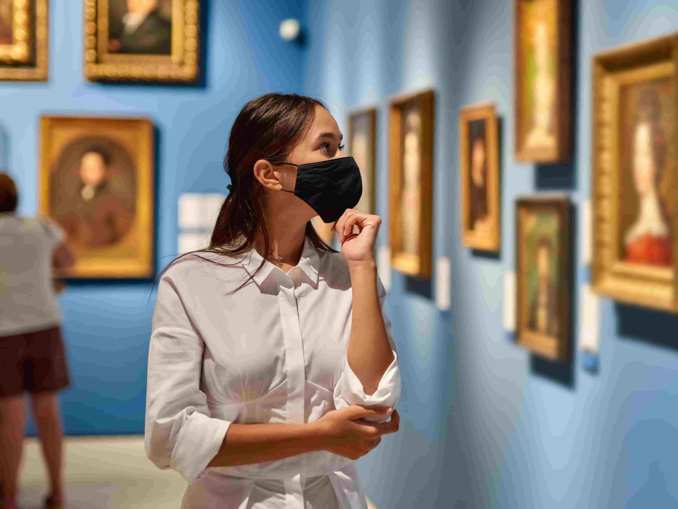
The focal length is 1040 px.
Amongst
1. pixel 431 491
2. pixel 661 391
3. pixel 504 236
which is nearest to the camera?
pixel 661 391

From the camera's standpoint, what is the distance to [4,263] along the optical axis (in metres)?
6.23

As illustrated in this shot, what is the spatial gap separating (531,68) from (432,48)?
1492 millimetres

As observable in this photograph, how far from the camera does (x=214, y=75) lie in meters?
8.91

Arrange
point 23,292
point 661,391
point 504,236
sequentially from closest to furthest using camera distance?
point 661,391, point 504,236, point 23,292

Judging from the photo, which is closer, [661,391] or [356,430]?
[356,430]

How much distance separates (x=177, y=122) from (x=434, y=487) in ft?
15.3

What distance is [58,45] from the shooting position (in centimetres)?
868

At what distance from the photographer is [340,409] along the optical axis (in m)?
1.91

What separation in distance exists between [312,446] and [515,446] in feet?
7.79

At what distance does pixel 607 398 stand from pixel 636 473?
30cm

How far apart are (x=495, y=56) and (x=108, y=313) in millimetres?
5236

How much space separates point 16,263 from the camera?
20.5 ft

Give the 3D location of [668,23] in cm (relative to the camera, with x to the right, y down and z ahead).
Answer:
(91, -64, 289)

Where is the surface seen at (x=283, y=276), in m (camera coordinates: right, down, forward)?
(-0.11, 0.04, 2.03)

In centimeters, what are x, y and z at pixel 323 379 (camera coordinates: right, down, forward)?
(-3, 24, 200)

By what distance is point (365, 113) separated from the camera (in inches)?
261

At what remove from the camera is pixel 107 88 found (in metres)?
8.76

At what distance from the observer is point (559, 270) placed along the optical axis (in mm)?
3633

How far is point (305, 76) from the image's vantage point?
8962 mm

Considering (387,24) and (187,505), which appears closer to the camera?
(187,505)

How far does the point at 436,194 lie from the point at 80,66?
179 inches

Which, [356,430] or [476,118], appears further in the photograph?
[476,118]
